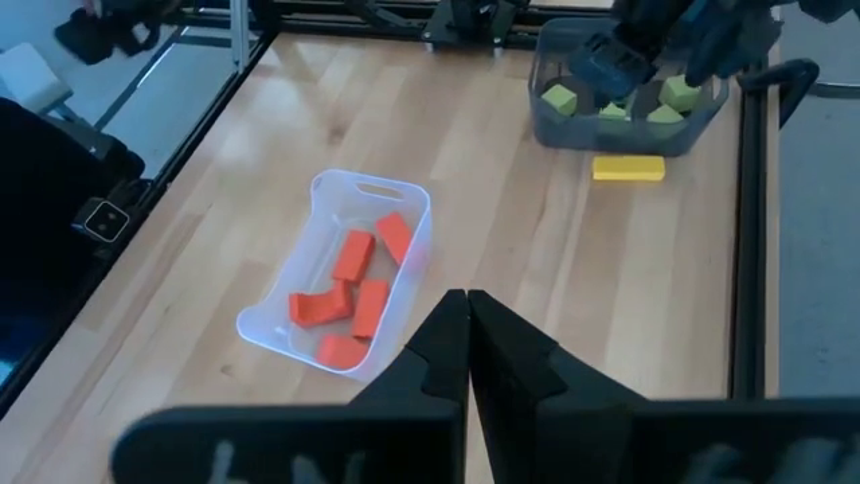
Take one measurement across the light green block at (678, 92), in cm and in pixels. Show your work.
Real size: about 4.3 cm
Edge pixels: (662, 84), (695, 102)
Apparent size = sqrt((695 - 662)^2 + (102 - 84)^2) = 38 px
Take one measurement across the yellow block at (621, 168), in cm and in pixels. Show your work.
Real size: about 7.5 cm
Edge pixels: (593, 168), (664, 168)
Apparent size = 664 - 593 = 71 px
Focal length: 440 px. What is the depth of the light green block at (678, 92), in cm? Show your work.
Depth = focal length * real size / apparent size = 440 * 4.3 / 38 = 49.8 cm
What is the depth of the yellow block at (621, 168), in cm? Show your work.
Depth = focal length * real size / apparent size = 440 * 7.5 / 71 = 46.5 cm
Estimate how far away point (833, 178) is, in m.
1.269
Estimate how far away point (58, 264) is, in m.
0.569
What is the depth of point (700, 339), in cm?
39.7
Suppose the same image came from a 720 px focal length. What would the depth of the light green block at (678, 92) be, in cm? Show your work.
Depth = focal length * real size / apparent size = 720 * 4.3 / 38 = 81.5 cm
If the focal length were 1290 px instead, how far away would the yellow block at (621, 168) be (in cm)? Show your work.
Depth = focal length * real size / apparent size = 1290 * 7.5 / 71 = 136.3 cm
